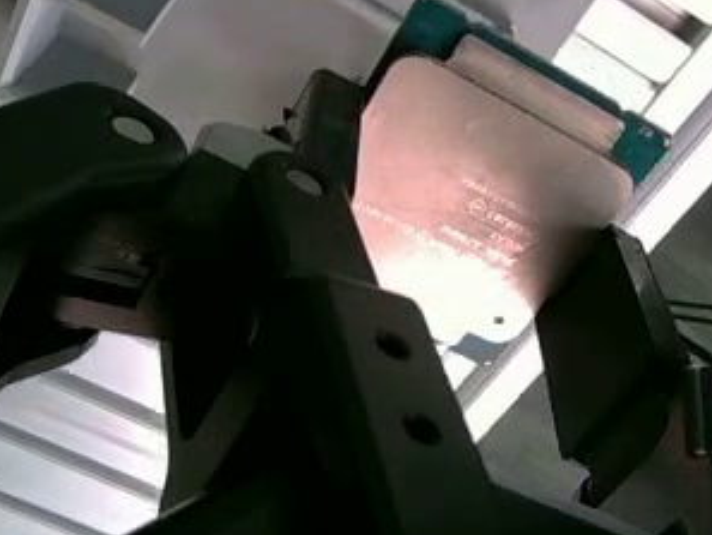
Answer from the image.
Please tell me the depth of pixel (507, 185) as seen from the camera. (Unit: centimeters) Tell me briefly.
Measured from the camera, pixel (507, 185) is 14.2 cm away.
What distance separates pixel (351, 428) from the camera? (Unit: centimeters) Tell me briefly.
From the viewpoint of this photo, pixel (351, 428) is 7.6 cm away.
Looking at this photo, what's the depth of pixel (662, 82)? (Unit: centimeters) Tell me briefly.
The distance from the camera to pixel (662, 82) is 29.7 cm.
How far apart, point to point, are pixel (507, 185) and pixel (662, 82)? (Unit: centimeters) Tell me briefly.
From pixel (507, 185) to pixel (662, 82) it is 17.9 cm.
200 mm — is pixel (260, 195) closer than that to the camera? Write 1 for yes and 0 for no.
1
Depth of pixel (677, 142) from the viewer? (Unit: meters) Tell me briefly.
The distance from the camera to pixel (677, 142) is 0.308 m.
